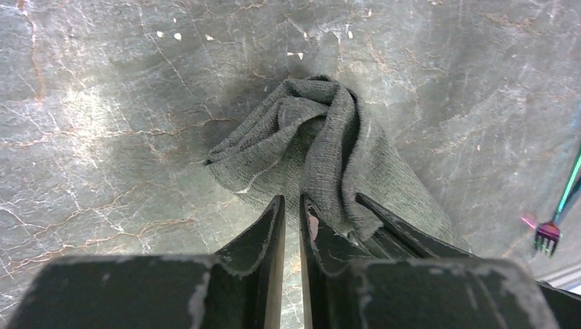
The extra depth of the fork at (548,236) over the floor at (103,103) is 23.0 cm.
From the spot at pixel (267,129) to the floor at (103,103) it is 7.4 cm.
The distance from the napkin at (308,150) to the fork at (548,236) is 38.4 cm.
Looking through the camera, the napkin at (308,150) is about 14.8 cm away.
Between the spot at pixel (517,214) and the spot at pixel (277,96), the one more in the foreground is the spot at pixel (277,96).
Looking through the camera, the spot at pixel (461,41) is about 19.5 cm away.
